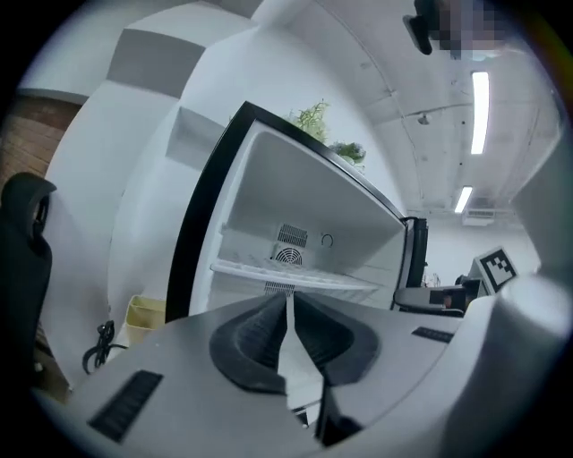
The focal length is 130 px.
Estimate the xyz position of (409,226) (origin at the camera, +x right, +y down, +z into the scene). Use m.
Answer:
(0.291, -0.001, 0.256)

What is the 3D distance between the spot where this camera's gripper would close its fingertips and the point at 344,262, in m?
0.322

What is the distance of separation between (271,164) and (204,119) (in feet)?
1.568

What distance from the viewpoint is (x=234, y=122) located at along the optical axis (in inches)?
4.13

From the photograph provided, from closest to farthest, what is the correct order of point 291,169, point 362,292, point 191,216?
point 191,216 → point 291,169 → point 362,292

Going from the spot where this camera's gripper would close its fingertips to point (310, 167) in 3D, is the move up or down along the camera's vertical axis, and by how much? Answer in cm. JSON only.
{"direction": "up", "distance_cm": 12.8}

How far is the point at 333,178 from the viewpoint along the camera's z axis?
6.66 inches

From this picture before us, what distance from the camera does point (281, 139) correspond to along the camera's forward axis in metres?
0.129

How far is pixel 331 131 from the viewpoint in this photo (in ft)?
2.741

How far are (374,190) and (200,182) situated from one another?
236 mm

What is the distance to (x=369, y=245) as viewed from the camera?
325mm

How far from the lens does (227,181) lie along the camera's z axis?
105 mm

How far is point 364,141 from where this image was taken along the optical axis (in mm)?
1172

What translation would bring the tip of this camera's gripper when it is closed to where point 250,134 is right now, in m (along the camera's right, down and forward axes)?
(-0.043, -0.143, 0.003)

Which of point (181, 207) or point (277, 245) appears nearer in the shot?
point (277, 245)

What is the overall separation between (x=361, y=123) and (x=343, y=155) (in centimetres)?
130.8

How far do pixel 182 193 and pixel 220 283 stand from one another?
0.417 meters

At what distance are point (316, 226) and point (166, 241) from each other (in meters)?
0.550

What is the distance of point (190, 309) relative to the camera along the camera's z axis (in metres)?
0.087

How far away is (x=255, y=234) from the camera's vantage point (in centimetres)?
31.6

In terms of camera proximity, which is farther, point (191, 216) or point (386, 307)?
point (386, 307)

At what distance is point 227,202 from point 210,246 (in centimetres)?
4.4

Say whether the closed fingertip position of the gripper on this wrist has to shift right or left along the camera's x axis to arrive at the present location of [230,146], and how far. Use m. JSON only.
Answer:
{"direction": "left", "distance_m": 0.058}

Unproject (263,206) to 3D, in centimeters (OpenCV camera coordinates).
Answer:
(-5.2, -4.8, 30.1)

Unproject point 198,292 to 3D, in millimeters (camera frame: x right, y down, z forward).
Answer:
(-73, 54, 93)

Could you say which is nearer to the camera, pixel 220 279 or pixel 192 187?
pixel 220 279

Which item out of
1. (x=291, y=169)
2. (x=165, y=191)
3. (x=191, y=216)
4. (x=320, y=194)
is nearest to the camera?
(x=191, y=216)
